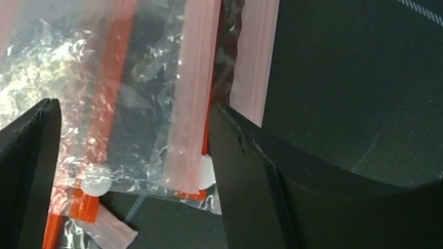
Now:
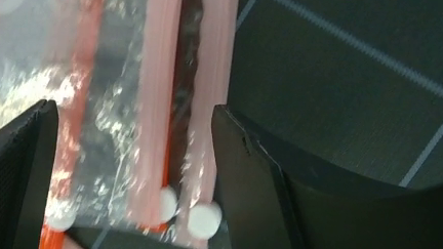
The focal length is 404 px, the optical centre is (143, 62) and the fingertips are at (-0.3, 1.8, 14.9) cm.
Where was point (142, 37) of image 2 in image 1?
out of view
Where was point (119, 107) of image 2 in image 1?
[158, 71]
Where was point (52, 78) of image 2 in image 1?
[90, 39]
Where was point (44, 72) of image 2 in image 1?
[82, 32]
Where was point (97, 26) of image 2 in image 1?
out of view
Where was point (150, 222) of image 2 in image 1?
[188, 190]
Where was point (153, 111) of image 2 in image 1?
[194, 75]
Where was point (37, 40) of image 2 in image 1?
[75, 0]
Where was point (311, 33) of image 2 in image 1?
out of view
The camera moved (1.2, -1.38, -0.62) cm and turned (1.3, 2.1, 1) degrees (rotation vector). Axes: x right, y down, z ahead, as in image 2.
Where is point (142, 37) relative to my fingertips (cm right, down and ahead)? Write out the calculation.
In image 1: out of view, so can't triangulate
Depth by eye ≈ 19.3 cm
Right of the camera = (x - centre x) × depth / focal length = (142 - 143) × 19.3 / 404 = 0.0 cm
Down from the camera = (y - centre y) × depth / focal length = (37 - 62) × 19.3 / 404 = -1.2 cm
Offset = (right, down, depth) - fingertips = (0.0, -1.2, 19.3) - (-0.3, 1.8, 14.9) = (0.3, -3.0, 4.4) cm
Between the fingers? no
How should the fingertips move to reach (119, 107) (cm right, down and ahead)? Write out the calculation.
In image 1: (158, 71)
Lens distortion: small
Corrected for the turn = (158, 71) rotated by (-1.3, -2.1, -1) degrees = (143, 80)
Parallax in y = 80 - 107 = -27 px
Pixels from centre = 80 - 62 = 18 px
Depth = (focal length × move down - pixels from centre × move ahead) / parallax = (404 × (-1.38) - 18 × (-0.62)) / (-27) = (-557.52 - (-11.16)) / (-27) = -546.36 / (-27) = 20.2 cm
Right of the camera = (x - centre x) × depth / focal length = (119 - 143) × 20.2 / 404 = -1.2 cm
Down from the camera = (y - centre y) × depth / focal length = (107 - 62) × 20.2 / 404 = 2.2 cm
Offset = (right, down, depth) - fingertips = (-1.2, 2.2, 20.2) - (-0.3, 1.8, 14.9) = (-0.9, 0.4, 5.3) cm
Between the fingers? no
